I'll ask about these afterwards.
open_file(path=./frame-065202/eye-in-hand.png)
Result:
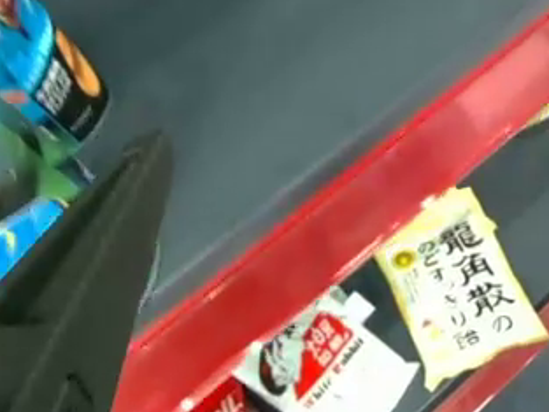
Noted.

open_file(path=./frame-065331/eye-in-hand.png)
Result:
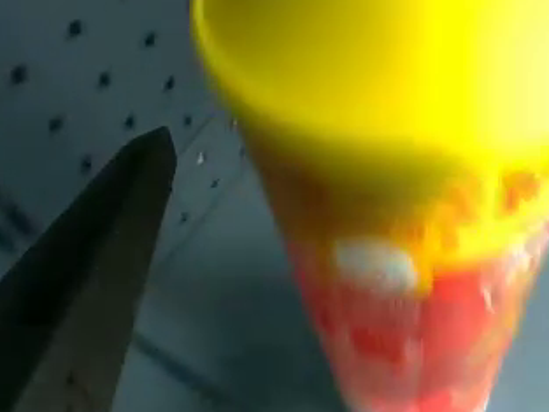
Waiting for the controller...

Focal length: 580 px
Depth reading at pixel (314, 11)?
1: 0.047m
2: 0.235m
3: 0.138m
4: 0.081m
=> 4
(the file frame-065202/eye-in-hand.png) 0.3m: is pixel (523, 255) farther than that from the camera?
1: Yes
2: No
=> 1
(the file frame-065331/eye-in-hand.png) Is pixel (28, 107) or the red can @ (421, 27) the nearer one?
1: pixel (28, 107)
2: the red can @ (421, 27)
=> 2
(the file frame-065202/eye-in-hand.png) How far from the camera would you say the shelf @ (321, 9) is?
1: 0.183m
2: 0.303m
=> 2
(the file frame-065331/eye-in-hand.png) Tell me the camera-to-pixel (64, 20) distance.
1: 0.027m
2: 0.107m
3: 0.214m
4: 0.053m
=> 3
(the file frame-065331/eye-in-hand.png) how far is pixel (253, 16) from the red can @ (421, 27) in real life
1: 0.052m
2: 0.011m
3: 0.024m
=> 3
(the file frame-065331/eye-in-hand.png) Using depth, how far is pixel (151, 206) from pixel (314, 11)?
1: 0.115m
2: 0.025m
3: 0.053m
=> 3
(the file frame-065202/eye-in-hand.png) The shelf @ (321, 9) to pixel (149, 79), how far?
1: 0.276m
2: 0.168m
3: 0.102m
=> 3
